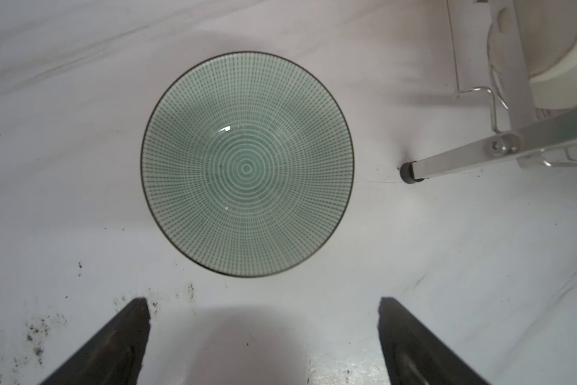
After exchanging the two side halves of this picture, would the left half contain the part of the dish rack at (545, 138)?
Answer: Yes
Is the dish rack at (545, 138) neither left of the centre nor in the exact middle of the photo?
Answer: Yes
